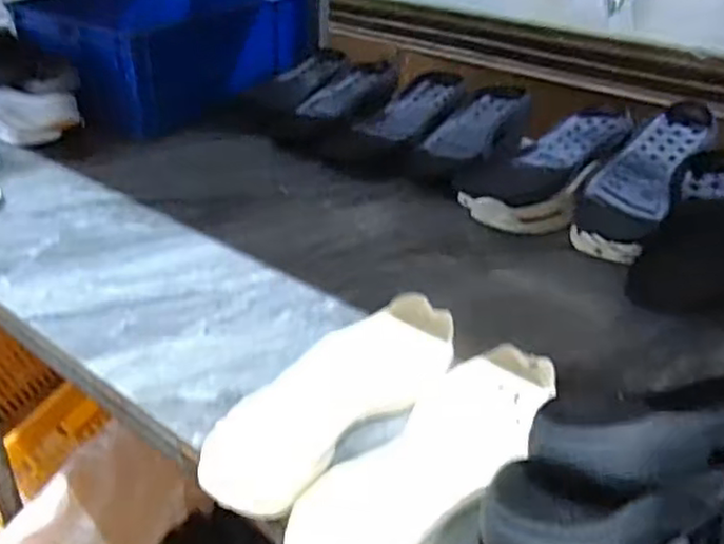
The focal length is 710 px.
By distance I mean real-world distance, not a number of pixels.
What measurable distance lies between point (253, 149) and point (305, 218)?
186 mm

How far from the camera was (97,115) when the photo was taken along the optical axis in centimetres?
110.0

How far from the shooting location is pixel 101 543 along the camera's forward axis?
3.669 ft

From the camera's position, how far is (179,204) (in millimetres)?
945

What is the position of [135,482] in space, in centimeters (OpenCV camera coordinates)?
(-37.8, 35.1, 116.1)

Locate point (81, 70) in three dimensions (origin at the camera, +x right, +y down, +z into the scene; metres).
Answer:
(-0.440, -0.317, 1.080)

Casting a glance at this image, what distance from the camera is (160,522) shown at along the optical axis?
1.205 metres

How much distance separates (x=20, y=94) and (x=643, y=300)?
0.884m

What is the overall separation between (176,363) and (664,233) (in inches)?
21.49

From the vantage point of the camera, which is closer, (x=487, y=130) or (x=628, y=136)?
(x=628, y=136)

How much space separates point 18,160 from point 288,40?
516 mm

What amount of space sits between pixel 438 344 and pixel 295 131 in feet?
1.766

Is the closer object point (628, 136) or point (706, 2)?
point (706, 2)

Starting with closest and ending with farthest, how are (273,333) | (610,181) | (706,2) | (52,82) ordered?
(706,2) → (273,333) → (610,181) → (52,82)

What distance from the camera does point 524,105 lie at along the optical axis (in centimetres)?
111.3

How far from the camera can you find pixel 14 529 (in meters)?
1.059

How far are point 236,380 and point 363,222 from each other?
1.141 ft

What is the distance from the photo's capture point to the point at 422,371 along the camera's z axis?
2.150 feet

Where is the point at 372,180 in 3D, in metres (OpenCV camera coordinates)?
(0.014, -0.130, 1.012)

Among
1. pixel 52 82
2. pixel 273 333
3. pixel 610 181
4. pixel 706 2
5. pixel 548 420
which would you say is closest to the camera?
pixel 706 2

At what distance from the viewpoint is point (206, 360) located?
26.51 inches

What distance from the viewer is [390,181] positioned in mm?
1010

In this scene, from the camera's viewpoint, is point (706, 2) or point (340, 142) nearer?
point (706, 2)
